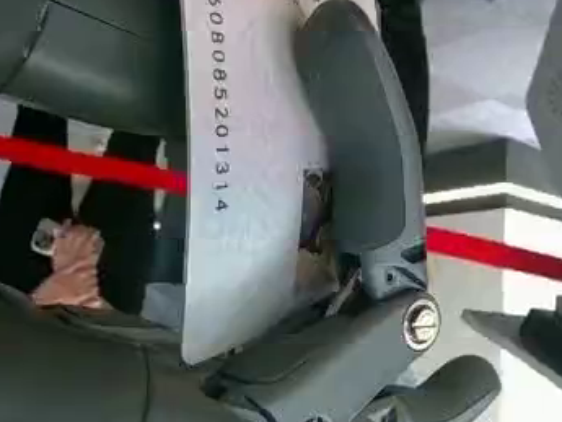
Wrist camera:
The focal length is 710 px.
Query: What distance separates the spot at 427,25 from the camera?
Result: 2.19 m
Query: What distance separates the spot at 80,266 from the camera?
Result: 1.68 m
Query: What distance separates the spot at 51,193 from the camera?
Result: 1.91 m
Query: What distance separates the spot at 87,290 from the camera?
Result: 1.67 m
